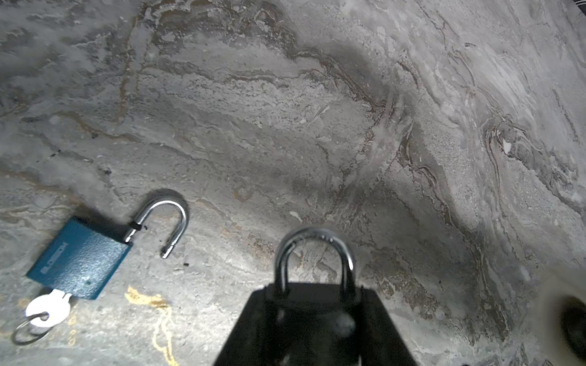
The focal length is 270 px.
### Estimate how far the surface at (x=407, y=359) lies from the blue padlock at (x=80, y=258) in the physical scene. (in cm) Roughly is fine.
19

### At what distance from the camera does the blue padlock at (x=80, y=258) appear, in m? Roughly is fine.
0.18

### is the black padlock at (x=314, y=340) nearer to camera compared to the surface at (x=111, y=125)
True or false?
true

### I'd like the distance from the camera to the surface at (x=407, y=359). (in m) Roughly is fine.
0.07

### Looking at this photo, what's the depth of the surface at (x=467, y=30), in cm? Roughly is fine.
31

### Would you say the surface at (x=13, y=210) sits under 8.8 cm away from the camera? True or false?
false

